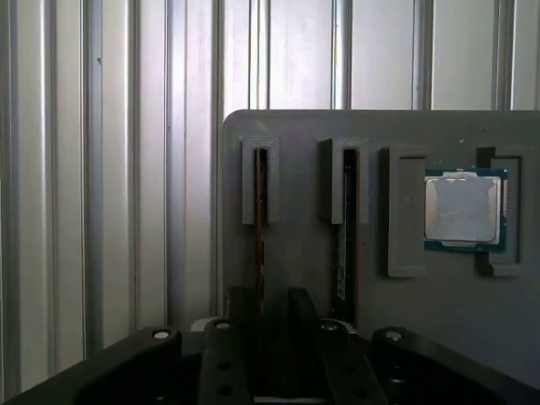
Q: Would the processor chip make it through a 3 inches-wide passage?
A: yes
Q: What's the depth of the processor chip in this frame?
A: 6.3 inches
